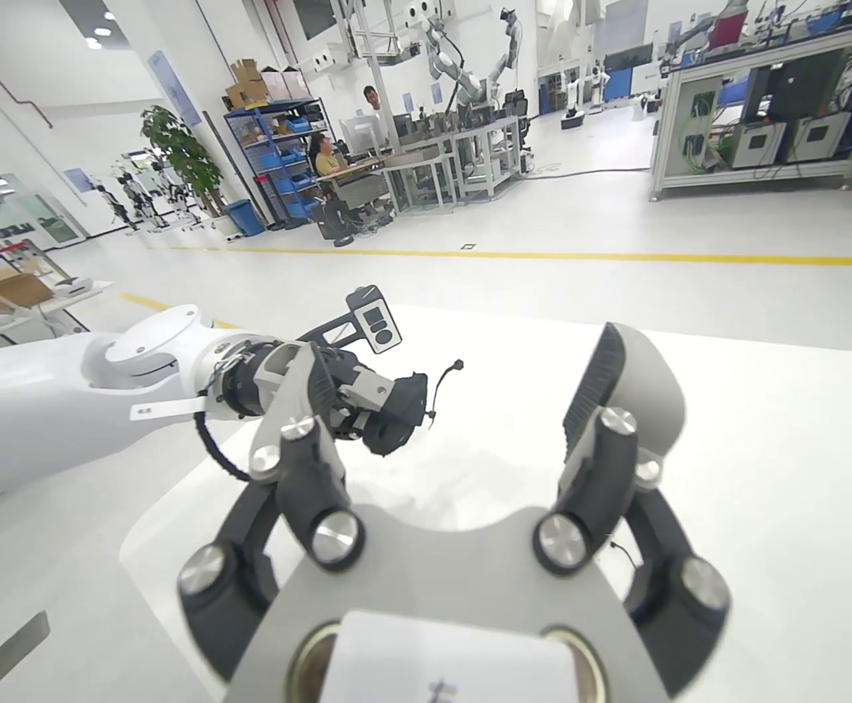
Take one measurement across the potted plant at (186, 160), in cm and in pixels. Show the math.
Physical size ≈ 53.1 cm
Edge pixels: (175, 170), (203, 147)
Apparent size = √((203 - 175)² + (170 - 147)²) = 36 px
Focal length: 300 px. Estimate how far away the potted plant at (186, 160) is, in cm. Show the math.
Depth = focal length × physical size / apparent size = 300 × 53.1 / 36 = 442.5 cm
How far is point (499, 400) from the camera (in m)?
0.45
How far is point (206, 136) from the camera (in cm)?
419.8
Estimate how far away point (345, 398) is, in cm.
20.1
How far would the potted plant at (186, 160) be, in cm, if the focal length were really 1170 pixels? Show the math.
Depth = focal length × physical size / apparent size = 1170 × 53.1 / 36 = 1725.8 cm
